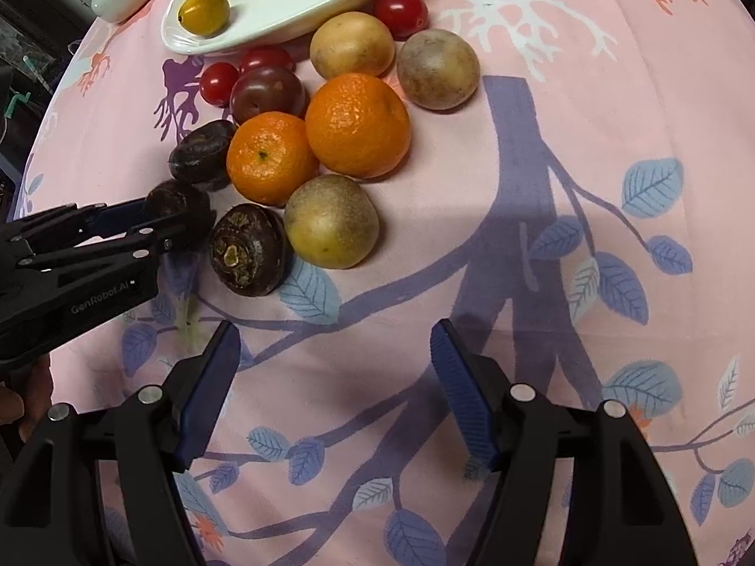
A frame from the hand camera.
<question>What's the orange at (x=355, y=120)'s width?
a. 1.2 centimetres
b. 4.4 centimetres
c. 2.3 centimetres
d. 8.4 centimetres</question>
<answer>b</answer>
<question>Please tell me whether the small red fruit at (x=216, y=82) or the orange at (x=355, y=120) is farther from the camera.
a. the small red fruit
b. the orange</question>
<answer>a</answer>
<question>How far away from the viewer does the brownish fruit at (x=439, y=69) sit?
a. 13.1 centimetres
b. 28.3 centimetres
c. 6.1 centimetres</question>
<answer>a</answer>
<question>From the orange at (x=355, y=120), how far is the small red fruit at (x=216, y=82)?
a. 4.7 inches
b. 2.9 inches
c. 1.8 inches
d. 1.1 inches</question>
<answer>a</answer>
